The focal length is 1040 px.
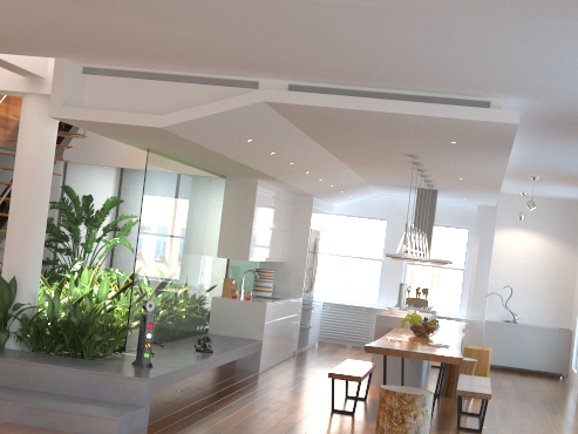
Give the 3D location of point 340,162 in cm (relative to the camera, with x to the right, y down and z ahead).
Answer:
(58, -61, 1174)

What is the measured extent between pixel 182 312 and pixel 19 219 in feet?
9.08

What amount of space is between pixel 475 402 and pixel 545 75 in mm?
6191

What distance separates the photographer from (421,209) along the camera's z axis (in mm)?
14461

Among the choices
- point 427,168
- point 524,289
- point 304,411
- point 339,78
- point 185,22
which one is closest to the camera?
point 185,22

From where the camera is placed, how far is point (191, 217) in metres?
11.2

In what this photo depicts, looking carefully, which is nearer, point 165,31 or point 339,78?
point 165,31

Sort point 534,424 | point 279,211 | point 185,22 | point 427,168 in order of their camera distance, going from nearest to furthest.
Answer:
1. point 185,22
2. point 534,424
3. point 427,168
4. point 279,211

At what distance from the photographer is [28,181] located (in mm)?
8977

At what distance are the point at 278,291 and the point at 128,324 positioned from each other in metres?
5.70

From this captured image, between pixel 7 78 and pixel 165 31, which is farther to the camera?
pixel 7 78

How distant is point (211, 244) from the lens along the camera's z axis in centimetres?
1219

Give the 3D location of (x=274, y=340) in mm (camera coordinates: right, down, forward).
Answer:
(-176, 1556, 13047)

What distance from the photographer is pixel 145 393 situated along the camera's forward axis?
8.04 metres

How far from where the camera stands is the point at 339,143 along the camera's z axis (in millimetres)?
9776

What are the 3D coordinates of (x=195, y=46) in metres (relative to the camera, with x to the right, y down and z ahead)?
(-0.59, -1.08, 6.62)

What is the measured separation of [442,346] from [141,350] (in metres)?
3.06

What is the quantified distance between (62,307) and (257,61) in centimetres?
343

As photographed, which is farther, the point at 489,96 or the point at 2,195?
the point at 2,195

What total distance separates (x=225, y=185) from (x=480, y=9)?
8.12 meters

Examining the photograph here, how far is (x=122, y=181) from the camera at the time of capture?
1340cm

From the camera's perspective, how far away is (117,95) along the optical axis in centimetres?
780

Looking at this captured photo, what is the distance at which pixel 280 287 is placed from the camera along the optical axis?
48.6 ft
